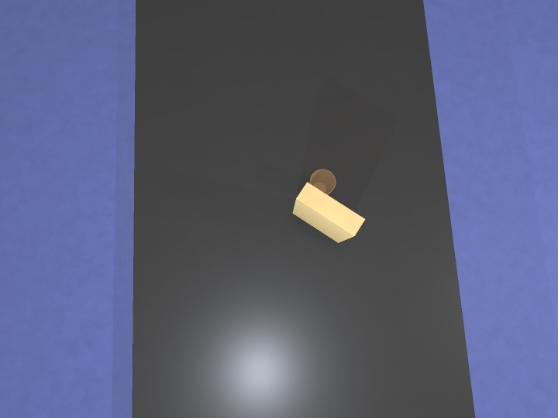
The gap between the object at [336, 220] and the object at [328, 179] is 2.0 cm.
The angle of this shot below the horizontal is 81 degrees.
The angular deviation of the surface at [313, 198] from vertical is 90 degrees.
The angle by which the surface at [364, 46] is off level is 0 degrees.
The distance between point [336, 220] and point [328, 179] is 22.2 cm.
